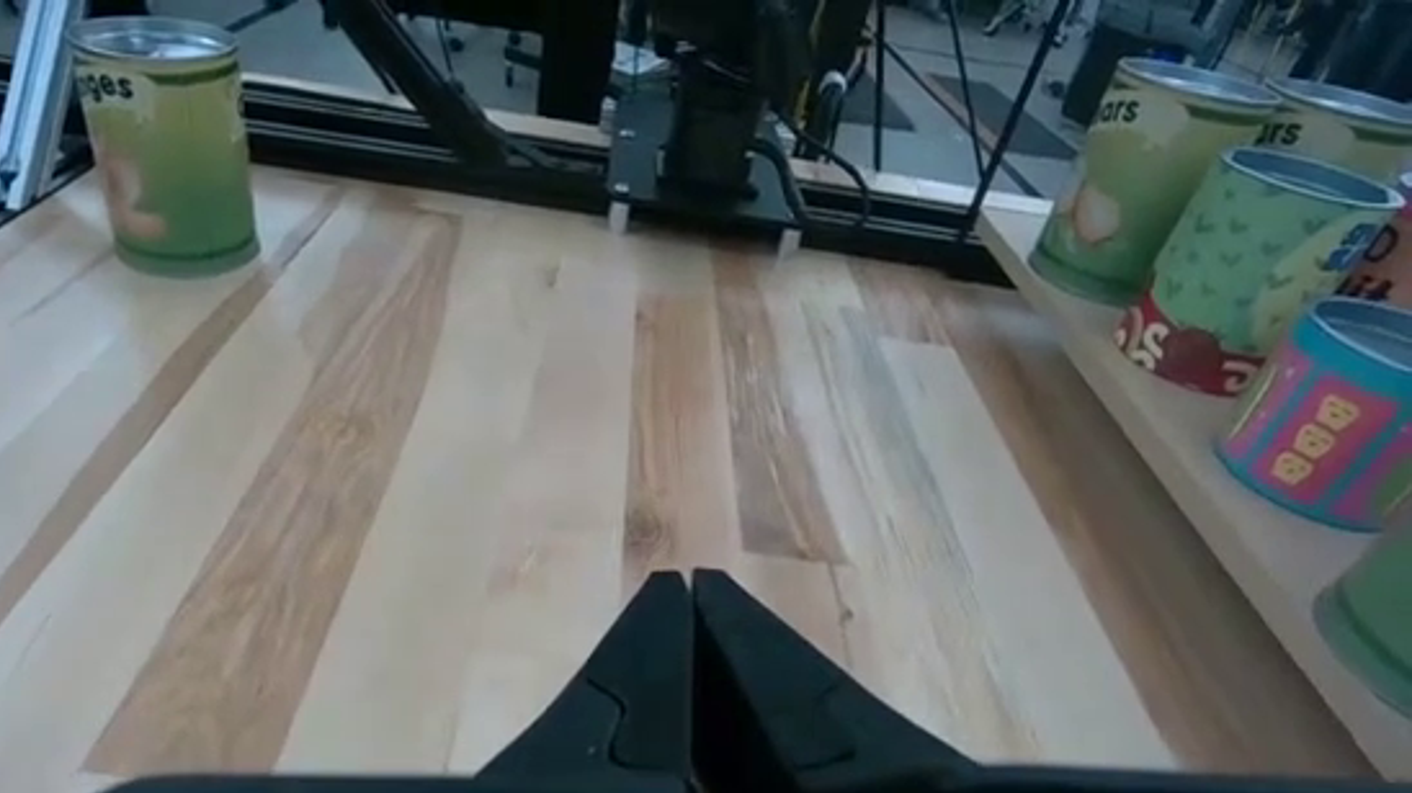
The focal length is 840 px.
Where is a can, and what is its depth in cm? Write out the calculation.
Pixel: (155, 63)
Edge pixels: (94, 152), (243, 137)
Size in the image = sqrt((243 - 94)**2 + (152 - 137)**2) = 150 px
True size ~ 6.4 cm
Distance from the camera = focal length * true size / size in the image = 840 * 6.4 / 150 = 35.8 cm
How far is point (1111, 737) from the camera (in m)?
0.263
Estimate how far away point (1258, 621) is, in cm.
31.3
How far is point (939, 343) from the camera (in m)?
0.460
